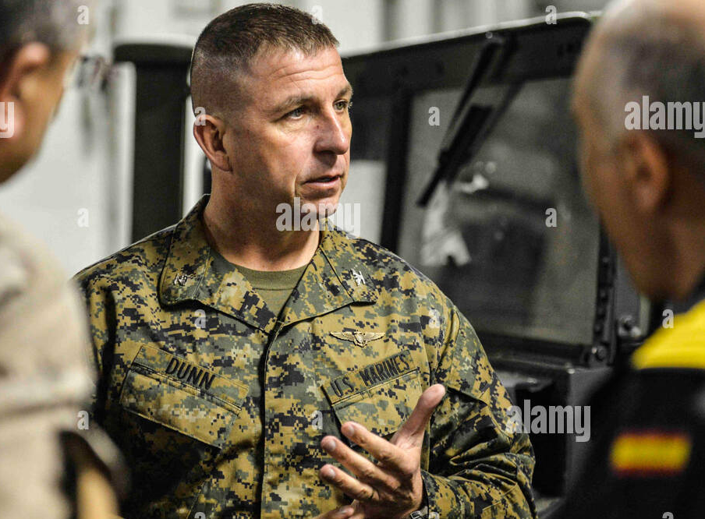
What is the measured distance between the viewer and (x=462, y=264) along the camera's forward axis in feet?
9.26

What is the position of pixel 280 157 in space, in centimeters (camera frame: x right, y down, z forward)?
(-12, -17, 173)

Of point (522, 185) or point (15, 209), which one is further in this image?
point (15, 209)

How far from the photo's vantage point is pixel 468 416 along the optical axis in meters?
1.72

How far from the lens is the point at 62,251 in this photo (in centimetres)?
493

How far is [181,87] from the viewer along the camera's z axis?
340 centimetres

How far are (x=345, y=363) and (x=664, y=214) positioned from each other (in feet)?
2.89

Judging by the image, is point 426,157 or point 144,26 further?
point 144,26

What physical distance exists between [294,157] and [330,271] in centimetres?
20

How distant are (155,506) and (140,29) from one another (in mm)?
3913

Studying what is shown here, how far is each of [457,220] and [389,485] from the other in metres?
1.42

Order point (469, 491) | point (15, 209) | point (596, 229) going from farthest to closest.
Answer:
1. point (15, 209)
2. point (596, 229)
3. point (469, 491)

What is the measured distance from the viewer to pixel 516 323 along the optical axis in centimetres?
261

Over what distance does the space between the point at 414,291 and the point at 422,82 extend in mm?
1265

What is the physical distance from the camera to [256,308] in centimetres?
170

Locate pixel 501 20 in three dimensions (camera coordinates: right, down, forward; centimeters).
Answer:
(77, -123, 537)

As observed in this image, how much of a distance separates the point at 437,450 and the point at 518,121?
3.78 feet

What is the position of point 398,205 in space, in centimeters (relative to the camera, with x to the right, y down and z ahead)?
(13, -15, 298)

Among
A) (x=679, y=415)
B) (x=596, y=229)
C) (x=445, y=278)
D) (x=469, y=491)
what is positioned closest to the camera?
(x=679, y=415)

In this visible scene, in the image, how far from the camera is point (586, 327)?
94.3 inches

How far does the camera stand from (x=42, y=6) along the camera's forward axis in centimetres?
79

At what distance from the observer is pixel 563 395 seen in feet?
7.58

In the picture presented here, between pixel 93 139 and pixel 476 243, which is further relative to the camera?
pixel 93 139
